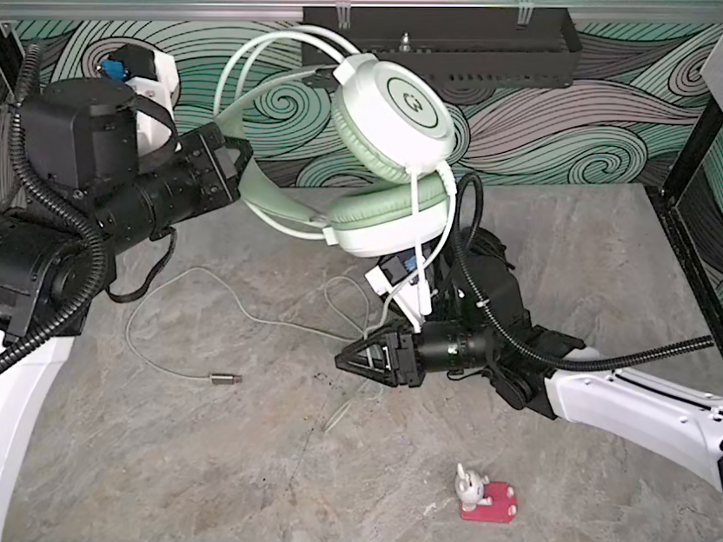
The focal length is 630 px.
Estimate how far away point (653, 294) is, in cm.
109.4
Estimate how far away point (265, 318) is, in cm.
106.1
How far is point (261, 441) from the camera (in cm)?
91.2
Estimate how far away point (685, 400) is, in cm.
52.1
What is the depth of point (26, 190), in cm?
41.8
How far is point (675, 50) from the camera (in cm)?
106.9
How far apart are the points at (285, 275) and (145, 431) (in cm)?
34.3
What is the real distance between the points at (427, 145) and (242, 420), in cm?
61.0
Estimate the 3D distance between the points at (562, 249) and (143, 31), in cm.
82.2
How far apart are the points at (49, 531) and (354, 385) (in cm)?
45.5
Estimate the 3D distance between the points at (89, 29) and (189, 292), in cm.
46.3
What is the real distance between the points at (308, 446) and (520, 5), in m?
0.74
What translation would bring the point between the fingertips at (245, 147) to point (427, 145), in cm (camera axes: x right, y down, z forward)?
15.8, 1.9, -13.5
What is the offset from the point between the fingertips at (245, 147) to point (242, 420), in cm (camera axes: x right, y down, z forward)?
-5.6, 35.5, 32.7
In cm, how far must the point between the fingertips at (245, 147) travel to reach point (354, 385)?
49.1
